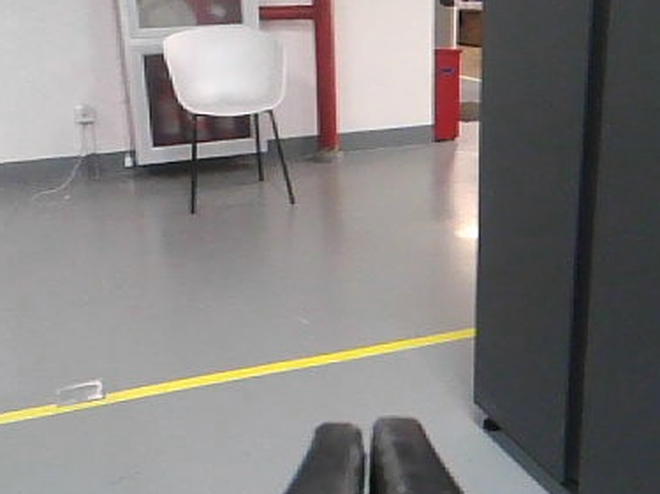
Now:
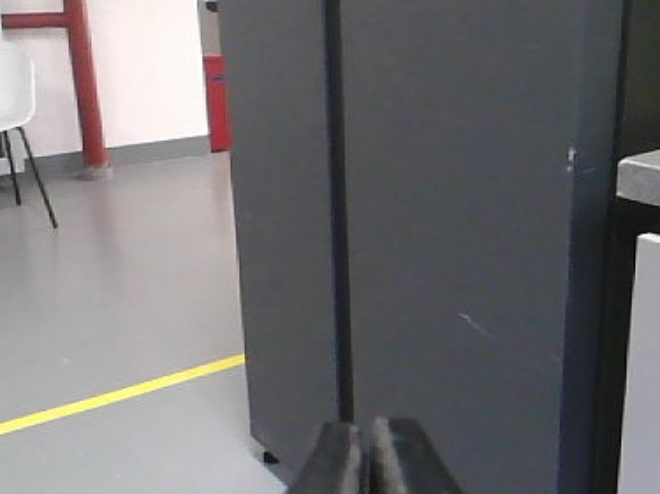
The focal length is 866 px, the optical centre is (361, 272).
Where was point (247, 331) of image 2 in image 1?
[479, 304]
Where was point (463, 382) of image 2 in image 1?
out of view
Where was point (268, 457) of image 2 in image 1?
[489, 424]
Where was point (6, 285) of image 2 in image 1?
[251, 251]
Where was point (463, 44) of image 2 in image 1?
out of view
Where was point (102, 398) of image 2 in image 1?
[336, 356]
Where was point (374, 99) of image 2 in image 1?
[635, 84]
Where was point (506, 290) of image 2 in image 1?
out of view
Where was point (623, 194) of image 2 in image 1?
out of view
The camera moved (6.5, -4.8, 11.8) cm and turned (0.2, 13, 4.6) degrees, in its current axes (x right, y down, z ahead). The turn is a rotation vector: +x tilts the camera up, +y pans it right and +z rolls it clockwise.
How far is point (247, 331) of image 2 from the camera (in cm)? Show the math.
In image 1: (479, 304)
Lens distortion: small
Without the rotation = (479, 304) rotated by (-0.2, -13, -4.6) degrees = (284, 305)
Shift in x = 284 − 247 = 37 px
Pixels from centre = 284 − 361 = -77 px
Depth = (focal length × move right − pixels from centre × move ahead) / shift = (866 × 6.5 − (-77) × 11.8) / 37 = (5629 − (-908.6)) / 37 = 6537.6 / 37 = 176.7 cm
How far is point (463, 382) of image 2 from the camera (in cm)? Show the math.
In image 1: out of view, so can't triangulate
Depth ≈ 120.3 cm
